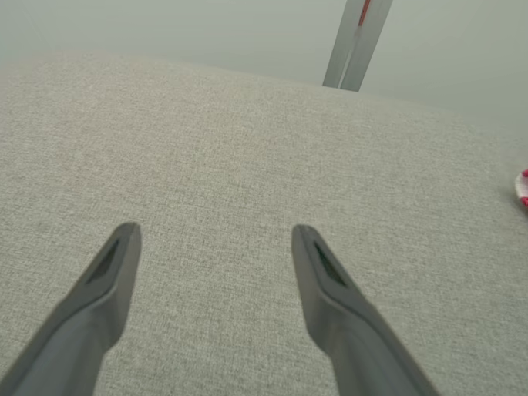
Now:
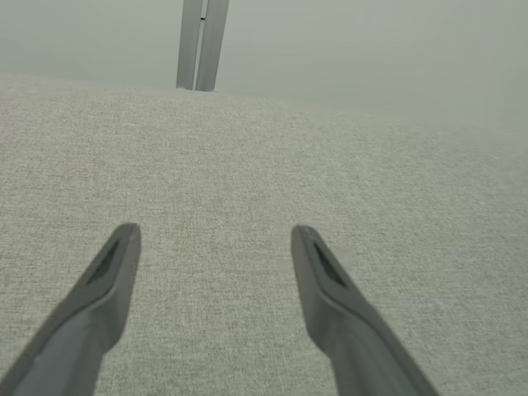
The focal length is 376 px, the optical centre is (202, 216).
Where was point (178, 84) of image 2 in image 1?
[323, 84]
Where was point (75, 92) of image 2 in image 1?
[262, 82]
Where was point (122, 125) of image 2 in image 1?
[307, 110]
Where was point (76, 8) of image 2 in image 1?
[246, 15]
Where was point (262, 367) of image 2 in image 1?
[438, 292]
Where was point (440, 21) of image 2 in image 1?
out of view
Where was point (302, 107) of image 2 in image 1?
[463, 115]
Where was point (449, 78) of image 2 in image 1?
out of view
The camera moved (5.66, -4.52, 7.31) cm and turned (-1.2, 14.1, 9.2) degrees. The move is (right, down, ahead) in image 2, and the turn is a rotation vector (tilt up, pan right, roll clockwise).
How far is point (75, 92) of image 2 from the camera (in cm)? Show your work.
Same point in image 1: (262, 82)
Lens distortion: small
Corrected for the turn = (262, 82) rotated by (1.2, -14.1, -9.2) degrees = (146, 73)
Disparity in x = 146 - 75 = 71 px
Pixels from centre = 146 - 202 = -56 px
Depth = (focal length * move right - pixels from centre * move ahead) / disparity = (376 * 5.66 - (-56) * 7.31) / 71 = (2128.16 - (-409.36)) / 71 = 2537.52 / 71 = 35.7 cm
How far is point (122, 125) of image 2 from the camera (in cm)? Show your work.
Same point in image 1: (307, 110)
Lens distortion: small
Corrected for the turn = (307, 110) rotated by (1.2, -14.1, -9.2) degrees = (194, 97)
Disparity in x = 194 - 122 = 72 px
Pixels from centre = 194 - 202 = -8 px
Depth = (focal length * move right - pixels from centre * move ahead) / disparity = (376 * 5.66 - (-8) * 7.31) / 72 = (2128.16 - (-58.48)) / 72 = 2186.64 / 72 = 30.4 cm
